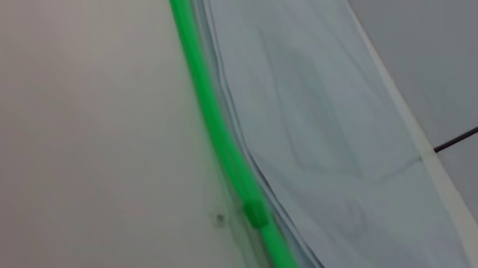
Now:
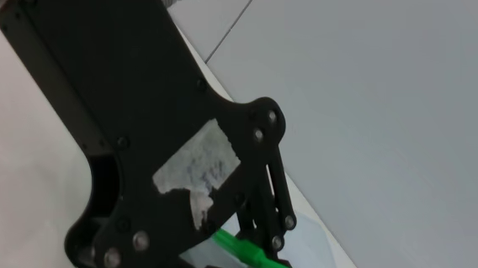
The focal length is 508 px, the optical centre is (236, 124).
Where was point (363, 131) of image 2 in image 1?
out of view
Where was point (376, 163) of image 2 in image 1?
out of view
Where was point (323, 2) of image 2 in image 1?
out of view
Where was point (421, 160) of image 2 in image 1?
out of view
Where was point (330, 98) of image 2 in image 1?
out of view
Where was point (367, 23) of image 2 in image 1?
out of view
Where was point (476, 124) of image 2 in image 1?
out of view
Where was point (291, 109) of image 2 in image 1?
out of view
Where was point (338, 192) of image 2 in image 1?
out of view
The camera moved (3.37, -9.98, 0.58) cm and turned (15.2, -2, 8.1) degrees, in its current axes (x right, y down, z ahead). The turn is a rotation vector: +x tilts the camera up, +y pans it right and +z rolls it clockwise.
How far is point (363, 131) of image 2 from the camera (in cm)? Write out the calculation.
In image 1: out of view, so can't triangulate
Depth by eye ≈ 49.9 cm
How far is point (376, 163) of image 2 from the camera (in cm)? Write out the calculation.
In image 1: out of view, so can't triangulate
Depth by eye ≈ 48.9 cm
